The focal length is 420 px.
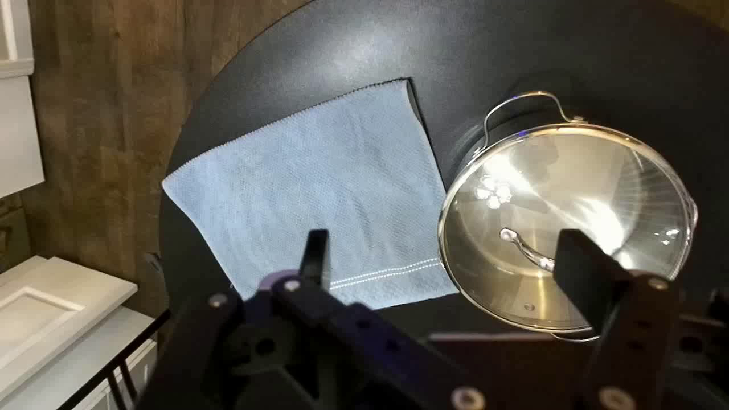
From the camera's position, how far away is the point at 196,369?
0.084m

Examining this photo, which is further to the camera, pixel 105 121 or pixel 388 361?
pixel 105 121

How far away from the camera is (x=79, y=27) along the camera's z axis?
4.841 ft

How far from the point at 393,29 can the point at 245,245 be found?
0.420 metres

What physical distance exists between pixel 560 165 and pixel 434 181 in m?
0.160

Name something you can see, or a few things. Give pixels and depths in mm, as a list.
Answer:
- lid (500, 274): 587 mm
- towel (318, 188): 626 mm

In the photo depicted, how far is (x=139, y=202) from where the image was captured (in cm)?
177.7

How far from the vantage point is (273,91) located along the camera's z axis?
1.904 feet

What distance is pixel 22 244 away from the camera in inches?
78.51

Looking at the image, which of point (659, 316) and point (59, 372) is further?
point (59, 372)

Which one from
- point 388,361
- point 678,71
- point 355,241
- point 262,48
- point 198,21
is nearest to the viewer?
point 388,361

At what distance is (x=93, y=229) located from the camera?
1912mm

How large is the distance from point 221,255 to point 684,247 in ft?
2.156

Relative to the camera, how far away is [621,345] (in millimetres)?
86

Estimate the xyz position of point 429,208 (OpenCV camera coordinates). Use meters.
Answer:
(0.089, 0.003, 0.596)

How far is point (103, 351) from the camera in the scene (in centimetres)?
176.5

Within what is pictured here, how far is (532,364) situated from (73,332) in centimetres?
205.3

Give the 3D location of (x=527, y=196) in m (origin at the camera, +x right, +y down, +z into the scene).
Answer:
(0.214, -0.013, 0.557)
